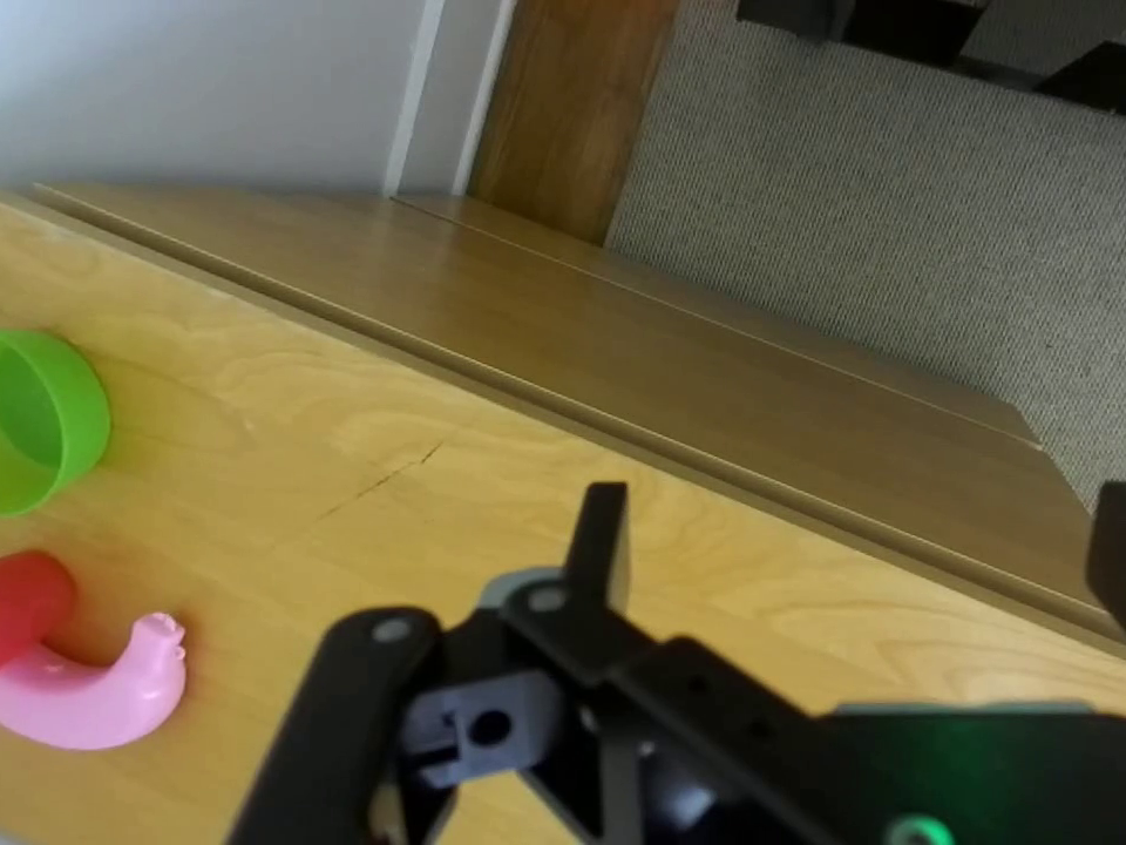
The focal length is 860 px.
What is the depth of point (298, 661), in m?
0.578
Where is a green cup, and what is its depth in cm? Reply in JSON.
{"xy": [22, 403], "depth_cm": 57.1}
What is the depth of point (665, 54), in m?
1.170
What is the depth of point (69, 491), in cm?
58.3
